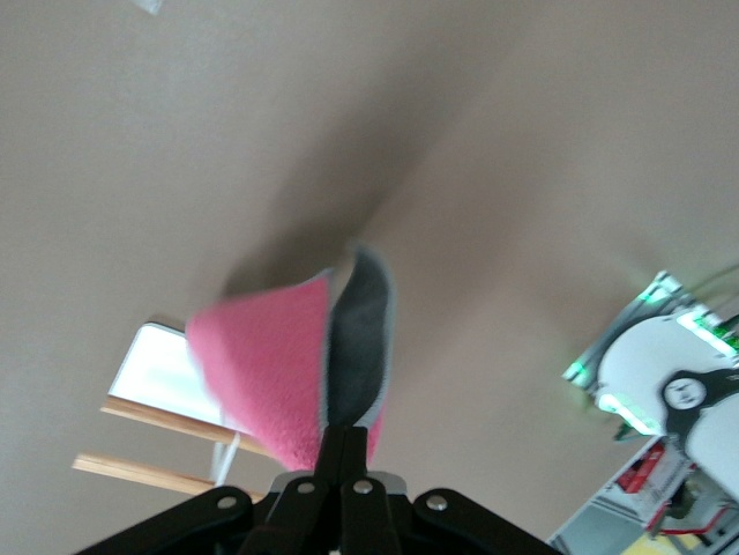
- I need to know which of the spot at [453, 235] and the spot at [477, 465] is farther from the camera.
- The spot at [477, 465]
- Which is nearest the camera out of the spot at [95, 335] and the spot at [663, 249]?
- The spot at [95, 335]
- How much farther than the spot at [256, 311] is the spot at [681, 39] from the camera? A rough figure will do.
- 128 mm
